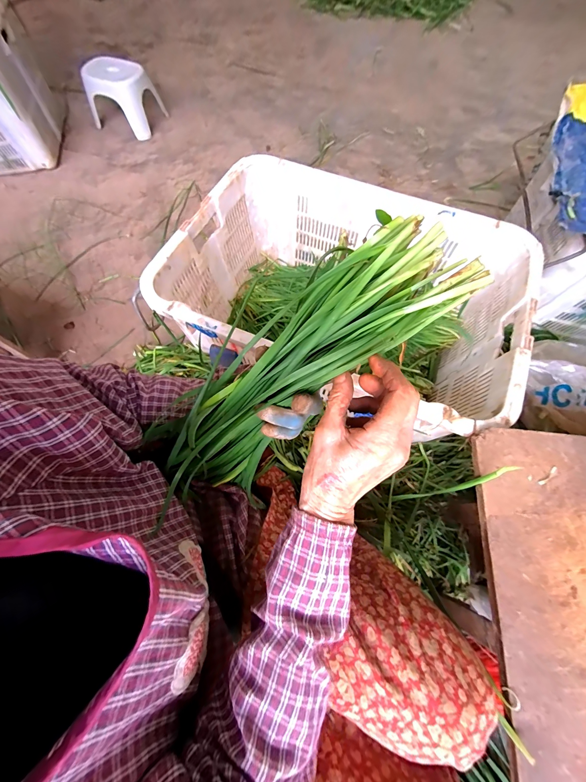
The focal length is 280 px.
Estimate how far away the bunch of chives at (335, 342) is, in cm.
29.1
